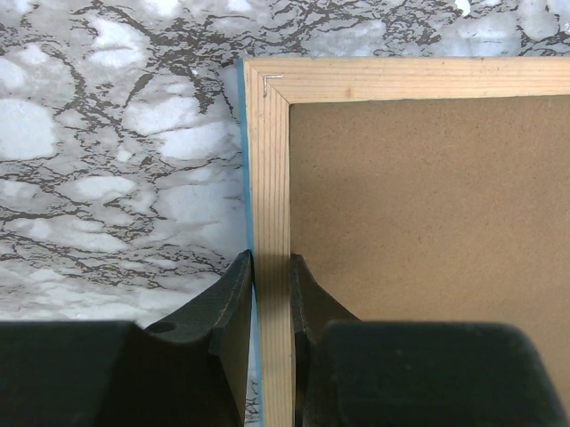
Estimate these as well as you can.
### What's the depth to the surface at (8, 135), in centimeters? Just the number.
11.9

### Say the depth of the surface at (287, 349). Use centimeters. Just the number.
15.7

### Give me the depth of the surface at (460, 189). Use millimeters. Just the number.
157

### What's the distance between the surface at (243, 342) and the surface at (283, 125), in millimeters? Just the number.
72

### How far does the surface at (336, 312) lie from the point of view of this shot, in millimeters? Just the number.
84

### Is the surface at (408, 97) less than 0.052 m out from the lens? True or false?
False.

